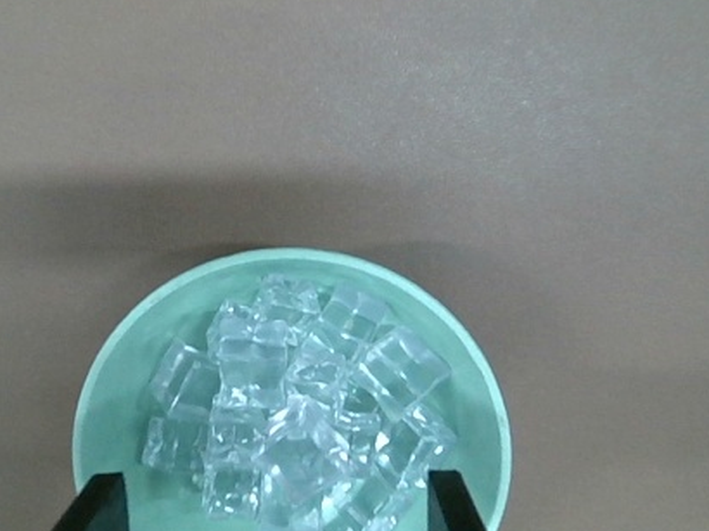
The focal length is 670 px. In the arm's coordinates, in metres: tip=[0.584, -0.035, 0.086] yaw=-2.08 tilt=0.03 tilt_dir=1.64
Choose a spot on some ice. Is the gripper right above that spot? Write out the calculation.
Ice: pixel (294, 414)
Going straight down, the gripper lands at: (294, 393)
Offset right in the image: about 0.001 m
Offset up in the image: about -0.008 m
Image right, in the arm's axes = (cos(yaw), sin(yaw)) = (cos(-2.08), sin(-2.08)) = (-0.487, -0.873)
Image up, in the arm's axes = (-sin(yaw), cos(yaw)) = (0.873, -0.487)
Move = offset right * image right + offset up * image up = 0.001 * (-0.487, -0.873) + (-0.008) * (0.873, -0.487) = (-0.007, 0.003) m
Goal = tip + move = (0.584, -0.035) + (-0.007, 0.003) = (0.577, -0.032) m
Length of the move = sqrt((-0.007)^2 + 0.003^2) = 0.008 m
Lined up (within 0.02 m)? 0.008 < 0.02, so yes
